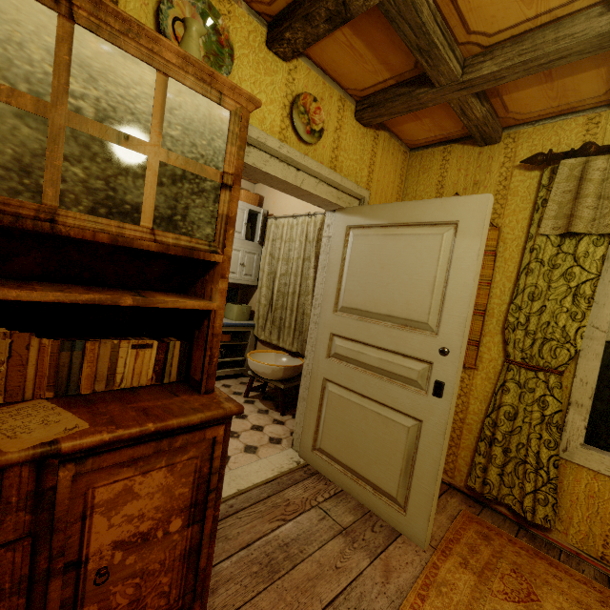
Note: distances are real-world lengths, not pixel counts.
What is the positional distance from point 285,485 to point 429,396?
1255 mm

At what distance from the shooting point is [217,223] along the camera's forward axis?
4.02 ft

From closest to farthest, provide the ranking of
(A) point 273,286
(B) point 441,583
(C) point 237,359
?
(B) point 441,583, (A) point 273,286, (C) point 237,359

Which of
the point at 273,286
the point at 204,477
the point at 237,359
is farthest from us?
the point at 237,359

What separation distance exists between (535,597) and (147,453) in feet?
7.03

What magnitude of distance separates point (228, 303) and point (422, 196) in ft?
9.63

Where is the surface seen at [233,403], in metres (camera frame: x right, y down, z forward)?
(-0.29, 0.41, 1.26)

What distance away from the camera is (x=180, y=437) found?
3.59ft

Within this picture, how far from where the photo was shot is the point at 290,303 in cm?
391

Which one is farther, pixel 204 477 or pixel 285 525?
pixel 285 525

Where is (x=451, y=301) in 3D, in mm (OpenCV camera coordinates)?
(854, -19, 1780)

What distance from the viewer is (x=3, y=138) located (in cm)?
79

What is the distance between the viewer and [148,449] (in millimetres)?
1021

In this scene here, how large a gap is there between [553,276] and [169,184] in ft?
7.77

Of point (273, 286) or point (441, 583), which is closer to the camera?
point (441, 583)

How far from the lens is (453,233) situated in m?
1.81

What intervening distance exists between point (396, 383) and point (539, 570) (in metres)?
1.33

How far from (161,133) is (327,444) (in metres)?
2.24

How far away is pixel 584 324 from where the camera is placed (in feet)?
6.35

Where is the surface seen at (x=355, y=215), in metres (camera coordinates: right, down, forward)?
(0.38, -0.68, 2.31)

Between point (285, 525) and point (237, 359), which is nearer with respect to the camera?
point (285, 525)

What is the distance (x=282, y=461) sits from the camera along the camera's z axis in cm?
248

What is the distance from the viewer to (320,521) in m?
1.95
